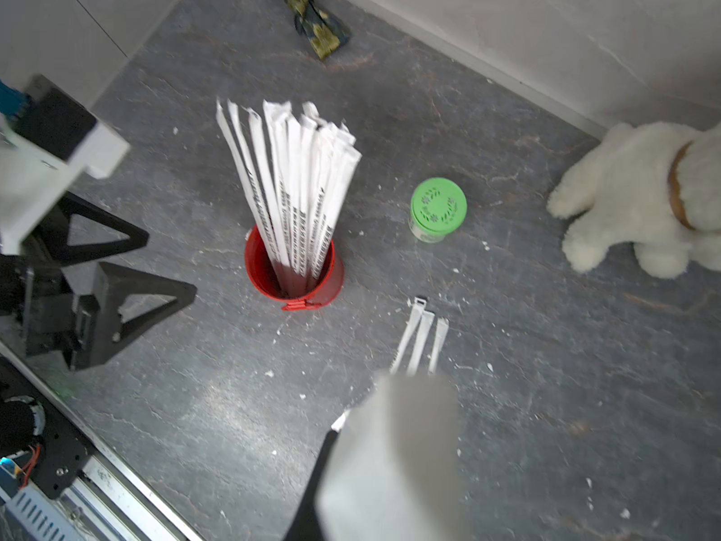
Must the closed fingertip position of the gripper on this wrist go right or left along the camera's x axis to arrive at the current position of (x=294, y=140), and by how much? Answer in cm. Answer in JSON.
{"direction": "left", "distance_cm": 5.2}

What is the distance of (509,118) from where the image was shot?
1.457 feet

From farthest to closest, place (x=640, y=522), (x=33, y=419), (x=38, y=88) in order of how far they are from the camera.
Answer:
(x=33, y=419), (x=640, y=522), (x=38, y=88)

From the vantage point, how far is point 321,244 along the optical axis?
0.316 m

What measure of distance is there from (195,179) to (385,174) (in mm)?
285

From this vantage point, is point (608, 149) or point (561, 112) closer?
point (608, 149)

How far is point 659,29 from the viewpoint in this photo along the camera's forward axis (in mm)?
330

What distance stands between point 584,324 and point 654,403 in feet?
0.368

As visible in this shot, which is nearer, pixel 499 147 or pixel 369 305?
pixel 369 305

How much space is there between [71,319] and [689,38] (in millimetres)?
604

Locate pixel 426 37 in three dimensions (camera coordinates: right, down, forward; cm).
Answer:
(10.3, -33.9, 47.4)

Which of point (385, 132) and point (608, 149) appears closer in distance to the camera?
point (608, 149)

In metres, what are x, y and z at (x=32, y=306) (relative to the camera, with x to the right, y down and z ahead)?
(-0.196, 0.020, 0.177)

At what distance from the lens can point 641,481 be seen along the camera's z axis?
0.360 m

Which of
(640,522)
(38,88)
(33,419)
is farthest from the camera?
(33,419)

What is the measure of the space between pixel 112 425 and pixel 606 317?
2.172 feet

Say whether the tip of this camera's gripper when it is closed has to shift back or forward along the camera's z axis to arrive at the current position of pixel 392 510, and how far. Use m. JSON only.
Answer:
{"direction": "back", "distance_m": 0.031}

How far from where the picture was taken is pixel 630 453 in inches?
14.40

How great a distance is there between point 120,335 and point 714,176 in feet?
1.583

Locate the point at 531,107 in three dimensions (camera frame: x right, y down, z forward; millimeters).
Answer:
(248, -222, 446)

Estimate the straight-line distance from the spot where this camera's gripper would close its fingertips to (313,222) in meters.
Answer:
0.231

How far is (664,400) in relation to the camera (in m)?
0.374

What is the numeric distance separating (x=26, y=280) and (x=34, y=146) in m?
0.073

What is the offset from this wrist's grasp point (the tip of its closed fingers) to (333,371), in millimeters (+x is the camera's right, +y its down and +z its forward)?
(-36, 73, 302)

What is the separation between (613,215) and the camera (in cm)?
33.5

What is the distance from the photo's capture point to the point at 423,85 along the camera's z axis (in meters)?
0.459

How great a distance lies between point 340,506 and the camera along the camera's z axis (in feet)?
0.181
